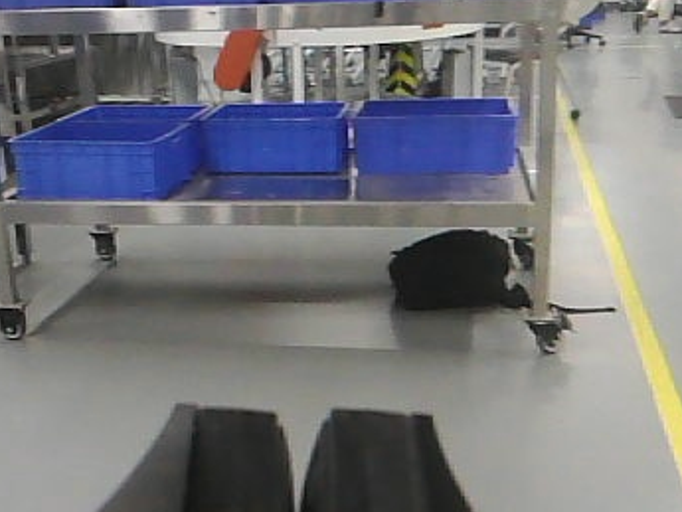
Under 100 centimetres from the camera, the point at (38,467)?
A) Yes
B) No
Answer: B) No
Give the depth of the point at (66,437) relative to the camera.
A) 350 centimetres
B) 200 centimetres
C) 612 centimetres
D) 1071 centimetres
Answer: B) 200 centimetres
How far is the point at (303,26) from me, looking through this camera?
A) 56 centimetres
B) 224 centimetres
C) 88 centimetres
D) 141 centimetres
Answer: B) 224 centimetres
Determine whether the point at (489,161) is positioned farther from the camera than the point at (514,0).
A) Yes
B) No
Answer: A) Yes
